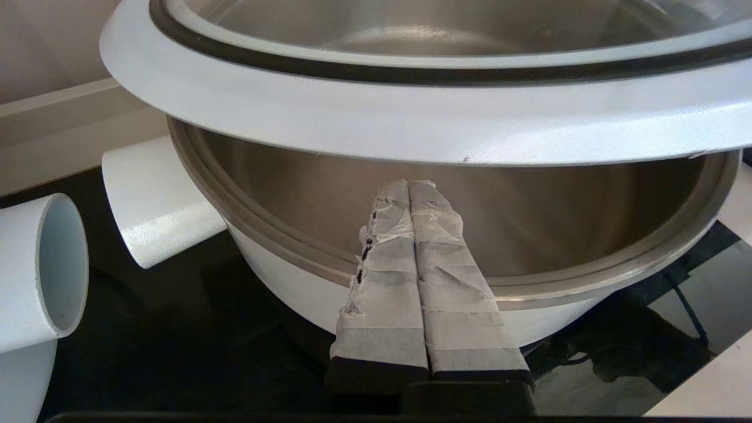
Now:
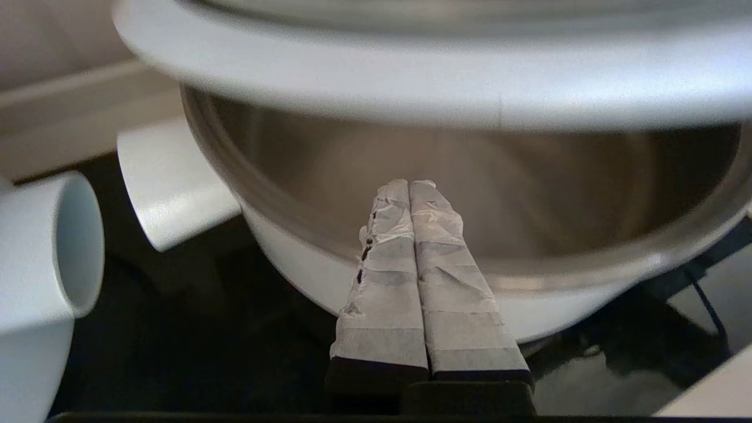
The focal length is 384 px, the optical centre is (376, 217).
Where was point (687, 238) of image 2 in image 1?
[659, 249]
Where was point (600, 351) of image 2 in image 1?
[586, 358]
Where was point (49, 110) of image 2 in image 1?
[33, 126]
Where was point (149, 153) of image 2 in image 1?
[134, 171]
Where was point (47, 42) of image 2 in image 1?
[31, 59]
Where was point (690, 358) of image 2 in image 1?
[670, 363]
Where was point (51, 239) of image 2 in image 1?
[34, 261]
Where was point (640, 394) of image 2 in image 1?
[624, 400]
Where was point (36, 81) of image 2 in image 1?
[20, 98]
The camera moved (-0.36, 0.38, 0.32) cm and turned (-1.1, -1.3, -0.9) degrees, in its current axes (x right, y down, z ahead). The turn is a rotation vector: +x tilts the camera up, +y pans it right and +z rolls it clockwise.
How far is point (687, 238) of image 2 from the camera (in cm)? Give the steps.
Match in image 1: (659, 249)
Lens distortion: small
Without the rotation = (659, 249) rotated by (1.1, 1.3, 0.9) degrees = (672, 247)
Shift in x = 672 - 687 = -15 px
Pixels from centre = 672 - 376 = 296 px
Depth = (focal length * move right - pixels from centre * move ahead) / shift = (384 * (-0.36) - 296 * 0.32) / (-15) = (-138.24 - 94.72) / (-15) = -232.96 / (-15) = 15.5 cm
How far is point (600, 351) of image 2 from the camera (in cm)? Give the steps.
Match in image 1: (586, 358)
Lens distortion: small
Without the rotation = (586, 358) rotated by (1.1, 1.3, 0.9) degrees = (594, 355)
Shift in x = 594 - 600 = -6 px, too small to triangulate
Depth by eye: about 23.8 cm
